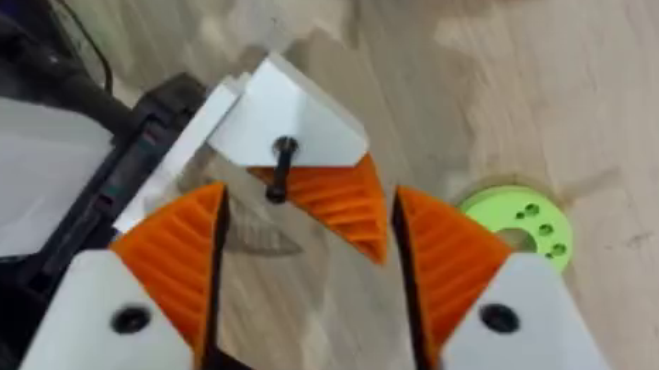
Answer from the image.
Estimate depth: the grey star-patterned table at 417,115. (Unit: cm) not visible
How much distance lies between the point at 336,201 and the point at 61,51, point to point? (Unit: cm) around 26cm
Compare the point at 480,212 with the point at 449,223: which one is closer to the camera? the point at 449,223
